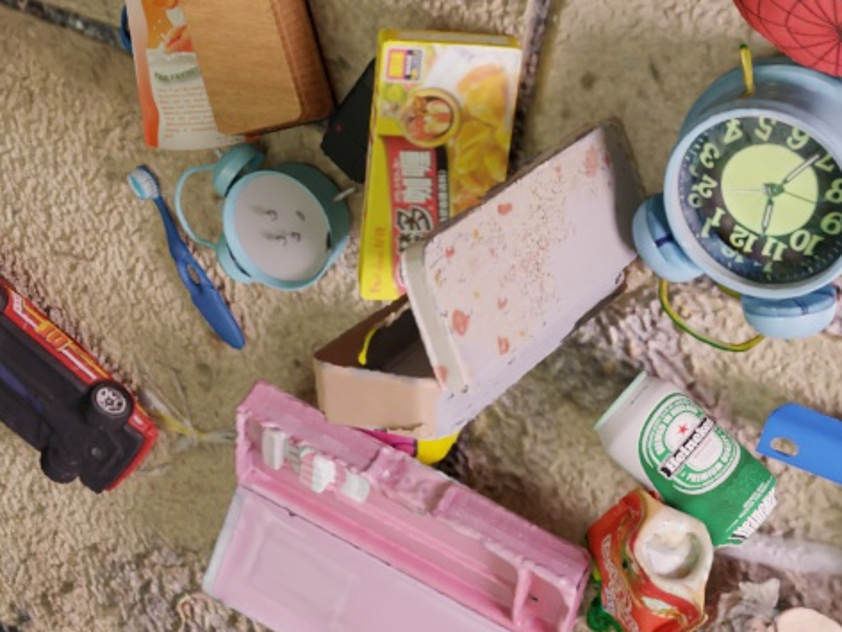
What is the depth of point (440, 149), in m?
0.882
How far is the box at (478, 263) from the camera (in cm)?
81.4
